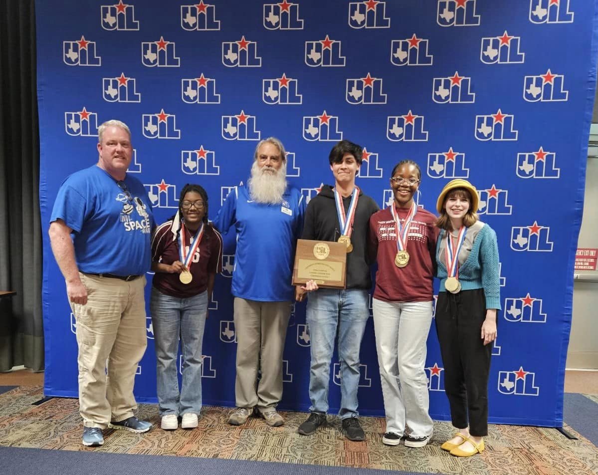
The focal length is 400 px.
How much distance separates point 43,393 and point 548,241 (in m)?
4.42

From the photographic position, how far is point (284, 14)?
309 cm

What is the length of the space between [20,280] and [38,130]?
5.02 ft

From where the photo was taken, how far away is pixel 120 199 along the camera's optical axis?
2.62 meters

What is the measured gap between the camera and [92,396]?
266cm

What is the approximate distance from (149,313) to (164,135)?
1.50m

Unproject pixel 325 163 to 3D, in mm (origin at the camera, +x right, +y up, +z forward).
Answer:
(215, 592, 3156)

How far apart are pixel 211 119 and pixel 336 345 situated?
208cm

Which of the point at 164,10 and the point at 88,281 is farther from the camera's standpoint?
the point at 164,10

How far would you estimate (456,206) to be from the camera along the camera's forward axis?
2.45 m

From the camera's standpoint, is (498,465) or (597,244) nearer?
(498,465)

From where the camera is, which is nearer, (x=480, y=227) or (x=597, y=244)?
(x=480, y=227)

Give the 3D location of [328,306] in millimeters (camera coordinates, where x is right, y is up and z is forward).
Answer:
(208, -480, 2746)

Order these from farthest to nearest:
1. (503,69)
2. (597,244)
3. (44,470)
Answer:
(597,244), (503,69), (44,470)

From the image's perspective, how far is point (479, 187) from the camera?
304cm

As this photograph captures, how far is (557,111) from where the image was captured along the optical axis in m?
2.95

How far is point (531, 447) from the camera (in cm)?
279

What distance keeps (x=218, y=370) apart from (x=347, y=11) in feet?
10.0

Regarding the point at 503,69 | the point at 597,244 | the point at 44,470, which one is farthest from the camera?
the point at 597,244

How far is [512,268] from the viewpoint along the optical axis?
10.1 feet

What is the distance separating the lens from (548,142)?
2975mm

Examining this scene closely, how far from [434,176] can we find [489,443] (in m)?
1.98

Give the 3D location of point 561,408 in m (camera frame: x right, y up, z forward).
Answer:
(2.06, -1.34, 3.09)
